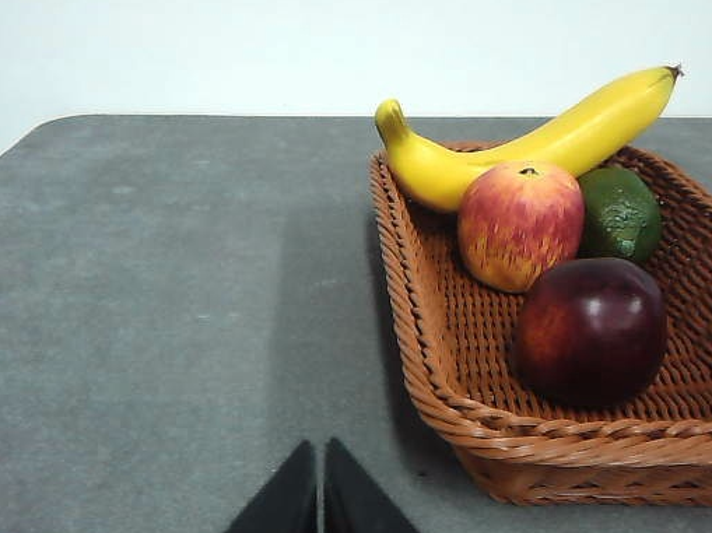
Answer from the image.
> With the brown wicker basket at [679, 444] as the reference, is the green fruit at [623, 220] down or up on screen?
up
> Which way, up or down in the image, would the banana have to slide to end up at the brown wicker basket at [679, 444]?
down
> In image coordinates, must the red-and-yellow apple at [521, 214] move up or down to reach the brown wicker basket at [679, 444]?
down
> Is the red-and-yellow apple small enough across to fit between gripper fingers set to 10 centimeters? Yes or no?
yes
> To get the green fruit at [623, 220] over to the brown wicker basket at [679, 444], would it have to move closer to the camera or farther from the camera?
closer
